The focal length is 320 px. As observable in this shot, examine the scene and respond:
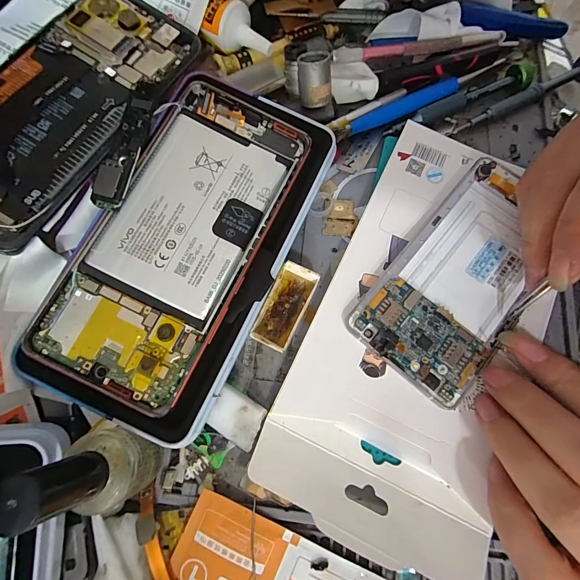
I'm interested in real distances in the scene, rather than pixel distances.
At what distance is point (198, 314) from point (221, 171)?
0.076 meters

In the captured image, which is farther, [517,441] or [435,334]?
[435,334]

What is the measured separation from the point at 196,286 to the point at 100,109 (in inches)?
4.42

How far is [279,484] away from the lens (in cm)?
15.5

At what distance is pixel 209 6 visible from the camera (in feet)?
0.647

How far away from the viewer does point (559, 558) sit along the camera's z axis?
0.408ft

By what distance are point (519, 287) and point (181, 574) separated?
0.229 m

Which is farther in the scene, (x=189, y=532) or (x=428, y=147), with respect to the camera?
(x=428, y=147)

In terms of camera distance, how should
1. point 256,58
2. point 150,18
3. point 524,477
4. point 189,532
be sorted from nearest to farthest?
point 524,477, point 189,532, point 150,18, point 256,58

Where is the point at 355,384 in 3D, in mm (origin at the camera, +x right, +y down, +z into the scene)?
(35, 50, 173)

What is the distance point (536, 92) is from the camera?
22.3 centimetres

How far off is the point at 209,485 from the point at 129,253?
0.405 ft

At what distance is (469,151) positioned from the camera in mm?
210

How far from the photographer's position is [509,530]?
0.438 ft

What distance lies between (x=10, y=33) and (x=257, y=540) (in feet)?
0.999

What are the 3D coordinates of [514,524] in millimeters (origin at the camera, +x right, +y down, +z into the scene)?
(93, 97, 134)

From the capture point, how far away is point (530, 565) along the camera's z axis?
0.410 ft

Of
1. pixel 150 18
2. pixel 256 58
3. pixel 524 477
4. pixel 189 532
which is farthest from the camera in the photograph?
pixel 256 58

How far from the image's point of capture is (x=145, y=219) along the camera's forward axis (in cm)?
16.1

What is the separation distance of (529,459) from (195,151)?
211mm

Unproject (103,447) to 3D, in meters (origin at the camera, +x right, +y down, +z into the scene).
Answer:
(-0.079, 0.067, 0.138)

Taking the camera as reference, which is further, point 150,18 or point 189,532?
point 150,18

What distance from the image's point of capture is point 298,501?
5.95 inches
